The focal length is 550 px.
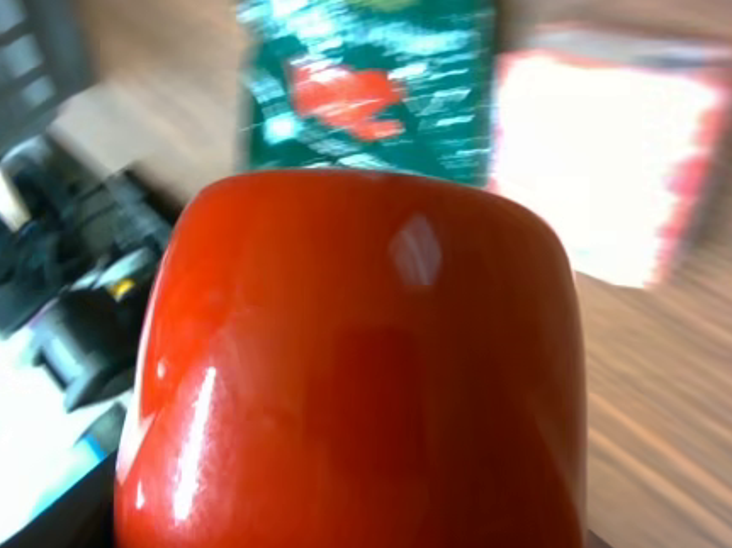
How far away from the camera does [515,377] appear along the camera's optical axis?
0.219 ft

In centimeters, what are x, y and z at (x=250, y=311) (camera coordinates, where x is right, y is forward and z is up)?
(-1.4, 6.4, -0.4)

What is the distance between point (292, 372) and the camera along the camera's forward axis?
6.2cm

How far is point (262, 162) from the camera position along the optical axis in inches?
12.06

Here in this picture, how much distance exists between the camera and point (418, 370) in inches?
2.48

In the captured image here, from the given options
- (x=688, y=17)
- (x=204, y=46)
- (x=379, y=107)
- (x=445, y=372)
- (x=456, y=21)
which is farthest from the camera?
(x=204, y=46)

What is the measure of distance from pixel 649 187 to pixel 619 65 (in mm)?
37

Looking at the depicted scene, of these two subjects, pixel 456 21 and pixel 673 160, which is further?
pixel 456 21

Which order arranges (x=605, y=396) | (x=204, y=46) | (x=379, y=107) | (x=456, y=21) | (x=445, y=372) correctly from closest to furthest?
(x=445, y=372) → (x=456, y=21) → (x=379, y=107) → (x=605, y=396) → (x=204, y=46)

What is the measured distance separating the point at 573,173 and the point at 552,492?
0.134m

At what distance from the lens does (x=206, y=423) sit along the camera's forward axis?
62 millimetres

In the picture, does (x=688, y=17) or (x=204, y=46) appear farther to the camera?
(x=204, y=46)

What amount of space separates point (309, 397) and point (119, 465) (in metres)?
0.029

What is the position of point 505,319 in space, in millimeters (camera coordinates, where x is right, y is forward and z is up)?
(16, 68, -5)

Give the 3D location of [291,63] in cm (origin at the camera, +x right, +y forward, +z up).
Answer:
(-3.4, 24.7, 9.6)

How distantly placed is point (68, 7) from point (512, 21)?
15.02 inches

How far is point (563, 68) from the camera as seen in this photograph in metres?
0.160

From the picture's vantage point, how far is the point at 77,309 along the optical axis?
1.317 ft

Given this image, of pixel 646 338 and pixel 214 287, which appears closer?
pixel 214 287

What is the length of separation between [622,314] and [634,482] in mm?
110

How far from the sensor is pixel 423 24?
194 millimetres

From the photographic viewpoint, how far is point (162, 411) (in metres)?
0.064

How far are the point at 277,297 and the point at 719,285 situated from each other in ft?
0.611
